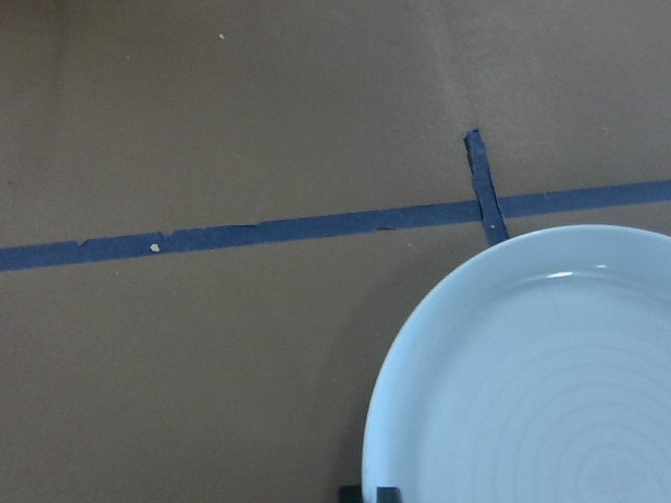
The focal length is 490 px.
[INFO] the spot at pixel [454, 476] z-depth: 171 millimetres.
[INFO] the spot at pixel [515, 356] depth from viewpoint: 185 millimetres.
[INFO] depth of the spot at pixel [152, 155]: 211 millimetres.
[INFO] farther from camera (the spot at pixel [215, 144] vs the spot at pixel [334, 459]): The spot at pixel [215, 144].
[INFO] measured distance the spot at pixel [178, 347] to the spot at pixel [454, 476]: 110 millimetres.
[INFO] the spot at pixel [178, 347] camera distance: 182 millimetres.
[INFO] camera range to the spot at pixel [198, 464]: 169 millimetres.
